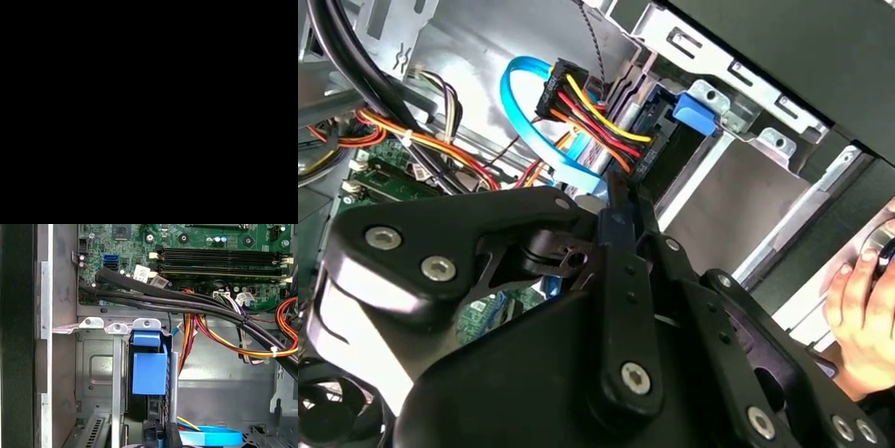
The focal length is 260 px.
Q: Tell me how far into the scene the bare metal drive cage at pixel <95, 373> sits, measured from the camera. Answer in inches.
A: 12.3
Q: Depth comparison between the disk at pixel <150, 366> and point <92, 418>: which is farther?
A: point <92, 418>
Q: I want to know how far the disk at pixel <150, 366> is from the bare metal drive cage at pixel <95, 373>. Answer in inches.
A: 6.6
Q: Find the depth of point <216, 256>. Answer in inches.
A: 11.3
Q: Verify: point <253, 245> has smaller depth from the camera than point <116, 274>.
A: No
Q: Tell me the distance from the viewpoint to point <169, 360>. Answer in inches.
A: 6.6
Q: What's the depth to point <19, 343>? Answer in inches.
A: 5.5
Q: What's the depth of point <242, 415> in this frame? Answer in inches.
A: 12.8
